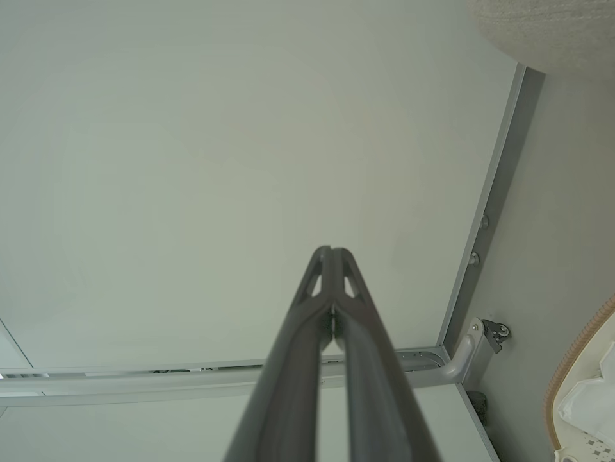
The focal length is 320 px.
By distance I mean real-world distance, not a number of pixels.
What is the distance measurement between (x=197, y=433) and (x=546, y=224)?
857 mm

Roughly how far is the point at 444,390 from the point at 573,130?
64.4 cm

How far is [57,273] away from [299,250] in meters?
0.553

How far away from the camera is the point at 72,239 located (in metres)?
0.680

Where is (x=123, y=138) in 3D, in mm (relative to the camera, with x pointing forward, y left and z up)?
(589, 339, 170)

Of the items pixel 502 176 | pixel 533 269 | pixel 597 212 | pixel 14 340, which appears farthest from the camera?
pixel 14 340

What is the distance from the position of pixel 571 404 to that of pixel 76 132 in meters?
0.893

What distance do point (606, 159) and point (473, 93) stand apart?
24.4 centimetres

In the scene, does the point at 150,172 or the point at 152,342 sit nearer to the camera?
the point at 150,172

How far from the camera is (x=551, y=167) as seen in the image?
22.29 inches

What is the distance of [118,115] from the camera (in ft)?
1.868

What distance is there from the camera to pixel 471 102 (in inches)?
22.79

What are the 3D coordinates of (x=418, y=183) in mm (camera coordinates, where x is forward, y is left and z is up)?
(659, -238, 102)

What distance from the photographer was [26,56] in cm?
51.2

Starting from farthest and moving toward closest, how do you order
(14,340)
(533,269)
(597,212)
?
(14,340)
(533,269)
(597,212)

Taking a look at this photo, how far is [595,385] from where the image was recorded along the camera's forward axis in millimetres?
374

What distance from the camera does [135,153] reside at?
0.603m

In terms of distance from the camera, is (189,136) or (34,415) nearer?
(189,136)

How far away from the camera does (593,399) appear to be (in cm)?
37.8

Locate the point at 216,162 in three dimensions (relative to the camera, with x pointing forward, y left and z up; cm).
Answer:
(62.1, 17.7, 13.3)

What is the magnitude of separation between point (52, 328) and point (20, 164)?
442mm

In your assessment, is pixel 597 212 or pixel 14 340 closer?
pixel 597 212

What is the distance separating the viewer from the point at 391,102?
1.896 ft
